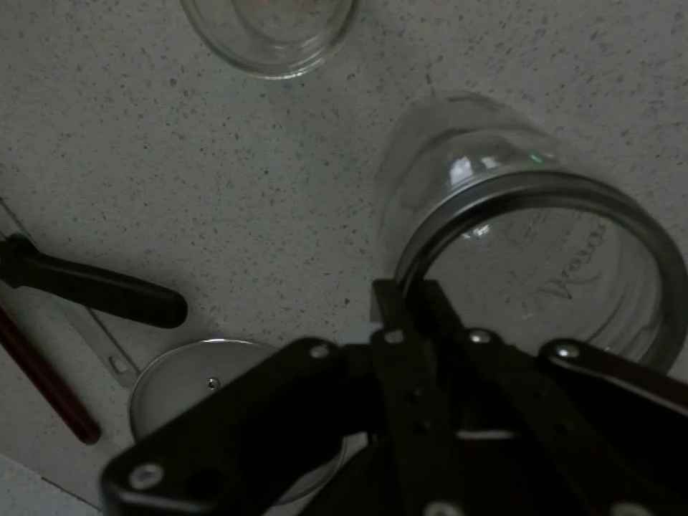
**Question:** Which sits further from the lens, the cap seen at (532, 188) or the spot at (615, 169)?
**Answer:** the spot at (615, 169)

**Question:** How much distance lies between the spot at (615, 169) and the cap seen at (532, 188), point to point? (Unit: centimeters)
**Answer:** 19.2 centimeters

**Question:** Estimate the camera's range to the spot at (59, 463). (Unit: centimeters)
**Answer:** 44.7 centimeters

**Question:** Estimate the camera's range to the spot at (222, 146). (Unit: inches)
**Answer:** 12.6 inches

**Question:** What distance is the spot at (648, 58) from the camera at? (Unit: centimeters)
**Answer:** 29.7 centimeters

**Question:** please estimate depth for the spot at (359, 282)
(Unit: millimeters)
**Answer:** 360 millimeters

